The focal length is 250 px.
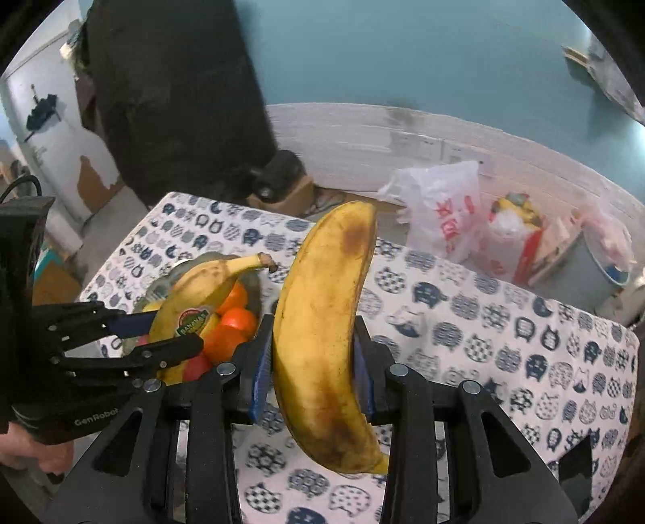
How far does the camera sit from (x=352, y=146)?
0.816 meters

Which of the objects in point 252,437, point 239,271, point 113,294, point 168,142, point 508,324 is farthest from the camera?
point 168,142

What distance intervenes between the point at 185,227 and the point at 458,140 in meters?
0.781

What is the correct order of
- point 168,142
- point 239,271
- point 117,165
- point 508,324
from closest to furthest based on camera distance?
point 239,271 → point 508,324 → point 168,142 → point 117,165

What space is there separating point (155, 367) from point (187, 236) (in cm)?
43.7

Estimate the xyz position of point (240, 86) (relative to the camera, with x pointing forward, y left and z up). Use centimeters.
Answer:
(71.5, 25.9, 63.4)

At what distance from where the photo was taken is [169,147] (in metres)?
0.618

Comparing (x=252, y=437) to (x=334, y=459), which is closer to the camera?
(x=334, y=459)

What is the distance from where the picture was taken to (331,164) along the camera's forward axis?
929 mm

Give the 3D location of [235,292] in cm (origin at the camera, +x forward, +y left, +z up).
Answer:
(31.7, 10.1, -4.2)

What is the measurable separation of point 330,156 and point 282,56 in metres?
0.439

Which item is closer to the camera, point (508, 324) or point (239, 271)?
point (239, 271)

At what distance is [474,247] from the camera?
671 millimetres

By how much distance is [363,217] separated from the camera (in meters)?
0.114

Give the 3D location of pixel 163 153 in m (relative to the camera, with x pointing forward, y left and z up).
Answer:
(0.617, 0.460, 0.333)

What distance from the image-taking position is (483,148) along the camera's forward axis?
54.9cm

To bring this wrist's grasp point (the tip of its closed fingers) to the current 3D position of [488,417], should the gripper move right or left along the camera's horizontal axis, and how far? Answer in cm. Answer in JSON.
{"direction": "right", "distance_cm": 5.3}

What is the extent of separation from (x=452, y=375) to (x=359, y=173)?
31.73 inches

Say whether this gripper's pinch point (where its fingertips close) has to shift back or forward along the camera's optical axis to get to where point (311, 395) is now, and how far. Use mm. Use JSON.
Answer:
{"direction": "back", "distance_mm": 40}

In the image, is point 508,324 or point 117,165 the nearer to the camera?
point 508,324

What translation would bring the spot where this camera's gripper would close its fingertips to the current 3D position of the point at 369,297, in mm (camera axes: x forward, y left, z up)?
(175, -70, -9)

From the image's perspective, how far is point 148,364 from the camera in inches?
4.41

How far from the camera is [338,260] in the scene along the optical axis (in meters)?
0.105

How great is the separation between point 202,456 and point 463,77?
791 millimetres

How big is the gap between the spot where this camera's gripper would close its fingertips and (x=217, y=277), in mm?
75

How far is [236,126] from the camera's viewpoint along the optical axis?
784 mm

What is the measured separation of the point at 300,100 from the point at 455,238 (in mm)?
708
